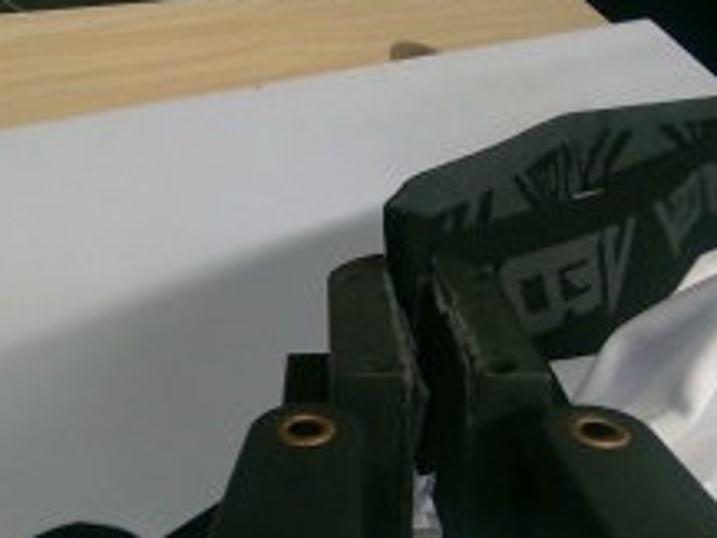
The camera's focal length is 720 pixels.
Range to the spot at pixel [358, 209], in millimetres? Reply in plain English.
I'd say 318 millimetres.
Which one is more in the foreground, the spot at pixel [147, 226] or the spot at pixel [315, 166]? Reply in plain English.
Closer: the spot at pixel [147, 226]
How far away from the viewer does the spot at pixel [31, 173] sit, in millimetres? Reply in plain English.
Estimated at 264 millimetres.
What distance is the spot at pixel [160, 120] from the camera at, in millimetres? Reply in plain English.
Estimated at 307 millimetres.
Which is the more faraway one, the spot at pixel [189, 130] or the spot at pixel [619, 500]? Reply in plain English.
The spot at pixel [189, 130], it's more distant.
